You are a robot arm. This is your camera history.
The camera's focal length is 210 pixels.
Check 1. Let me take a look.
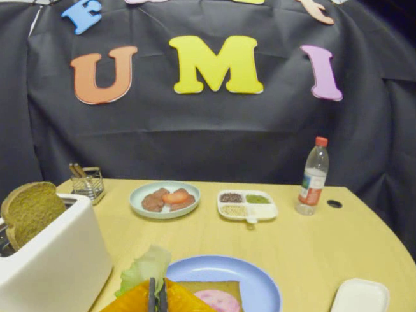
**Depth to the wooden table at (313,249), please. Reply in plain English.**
Estimated at 14.2 in.

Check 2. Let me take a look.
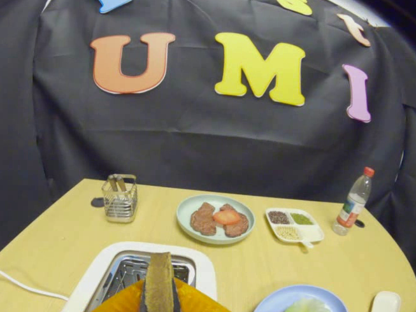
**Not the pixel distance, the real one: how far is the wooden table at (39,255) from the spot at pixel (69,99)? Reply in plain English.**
The distance is about 25.6 in.

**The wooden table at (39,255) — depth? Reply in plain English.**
Roughly 9.9 in from the viewpoint.

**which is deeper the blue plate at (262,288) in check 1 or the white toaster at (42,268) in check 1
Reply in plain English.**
the blue plate

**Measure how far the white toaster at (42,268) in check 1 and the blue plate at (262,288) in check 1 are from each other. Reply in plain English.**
Roughly 11.7 in.

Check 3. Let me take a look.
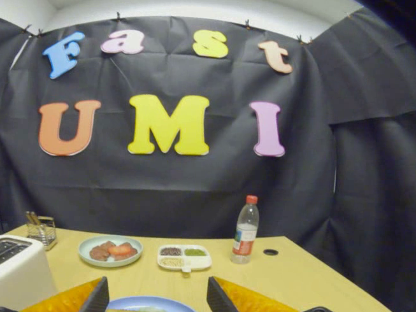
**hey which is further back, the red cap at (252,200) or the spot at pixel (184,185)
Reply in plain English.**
The spot at pixel (184,185) is the more distant one.

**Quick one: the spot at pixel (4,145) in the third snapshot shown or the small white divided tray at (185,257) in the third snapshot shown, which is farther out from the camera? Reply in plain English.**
That's the spot at pixel (4,145) in the third snapshot shown.

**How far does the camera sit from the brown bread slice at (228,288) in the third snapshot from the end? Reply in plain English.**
Depth: 9.2 in.

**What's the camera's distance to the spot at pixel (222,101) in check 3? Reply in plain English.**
That's 37.9 in.

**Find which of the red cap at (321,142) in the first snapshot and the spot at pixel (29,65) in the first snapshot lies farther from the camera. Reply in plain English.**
the spot at pixel (29,65) in the first snapshot

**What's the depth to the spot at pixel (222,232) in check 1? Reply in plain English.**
It's 16.9 in away.

